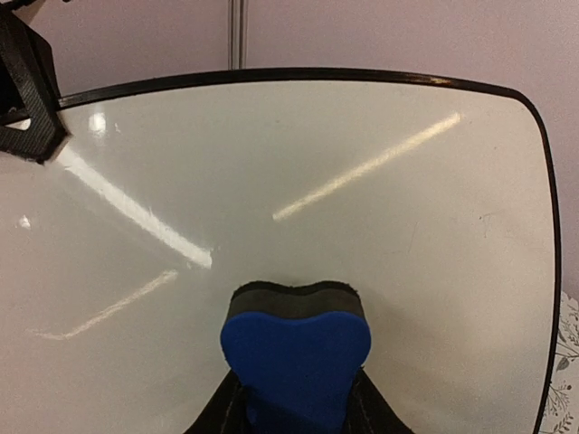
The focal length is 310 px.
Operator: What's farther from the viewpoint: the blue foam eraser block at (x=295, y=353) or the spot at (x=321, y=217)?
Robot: the spot at (x=321, y=217)
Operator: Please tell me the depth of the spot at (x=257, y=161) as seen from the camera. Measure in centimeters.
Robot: about 10.7 centimeters
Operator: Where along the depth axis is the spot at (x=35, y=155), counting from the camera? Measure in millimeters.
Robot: about 89 millimeters
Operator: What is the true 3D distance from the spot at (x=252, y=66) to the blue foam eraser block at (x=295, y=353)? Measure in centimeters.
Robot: about 66.7 centimeters
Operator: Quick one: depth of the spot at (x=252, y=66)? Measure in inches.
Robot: about 24.5 inches
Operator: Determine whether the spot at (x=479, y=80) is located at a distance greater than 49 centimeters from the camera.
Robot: no
